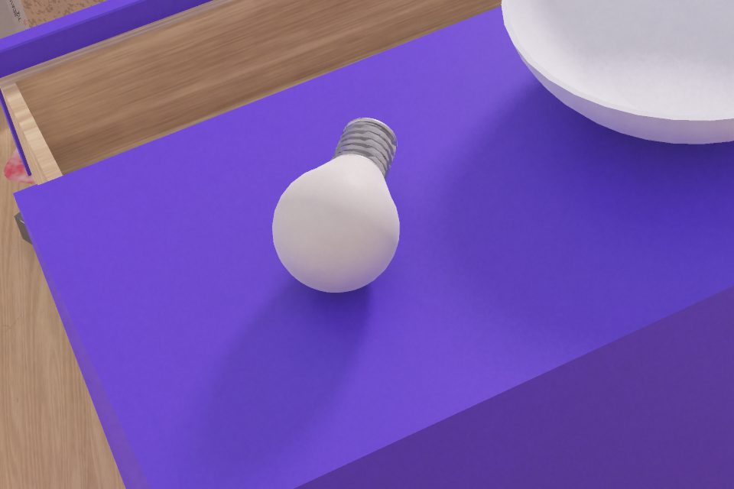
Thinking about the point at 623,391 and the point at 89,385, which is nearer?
the point at 623,391

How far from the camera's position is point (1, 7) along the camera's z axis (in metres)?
1.182

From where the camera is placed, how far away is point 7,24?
119.5 centimetres

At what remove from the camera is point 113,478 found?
96.9cm

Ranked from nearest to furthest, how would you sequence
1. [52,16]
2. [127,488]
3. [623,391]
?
[623,391], [127,488], [52,16]

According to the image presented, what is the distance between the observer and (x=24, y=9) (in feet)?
3.700

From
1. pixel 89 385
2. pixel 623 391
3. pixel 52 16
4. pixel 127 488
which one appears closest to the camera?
pixel 623 391

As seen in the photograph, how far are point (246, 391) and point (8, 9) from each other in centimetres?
69.2

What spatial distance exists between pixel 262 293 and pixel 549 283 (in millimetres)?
123

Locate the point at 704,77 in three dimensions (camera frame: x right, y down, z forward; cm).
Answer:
(16.1, -7.9, 68.7)

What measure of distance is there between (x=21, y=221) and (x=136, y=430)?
0.574 metres

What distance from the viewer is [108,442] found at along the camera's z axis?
808mm

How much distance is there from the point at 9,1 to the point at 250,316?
2.161 feet

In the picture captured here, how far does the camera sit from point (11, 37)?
79.6 cm

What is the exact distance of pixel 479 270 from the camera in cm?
62.0

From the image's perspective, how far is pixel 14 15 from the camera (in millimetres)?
1192

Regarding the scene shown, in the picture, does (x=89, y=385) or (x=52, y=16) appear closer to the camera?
(x=89, y=385)

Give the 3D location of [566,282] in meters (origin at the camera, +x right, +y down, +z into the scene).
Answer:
(0.084, 0.016, 0.611)

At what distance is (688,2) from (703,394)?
204mm

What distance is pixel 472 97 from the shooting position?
700mm

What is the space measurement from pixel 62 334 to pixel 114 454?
27.8 cm

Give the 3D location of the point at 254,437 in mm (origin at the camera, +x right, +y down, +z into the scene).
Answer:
(-44, 76, 570)

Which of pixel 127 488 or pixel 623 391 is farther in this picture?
pixel 127 488
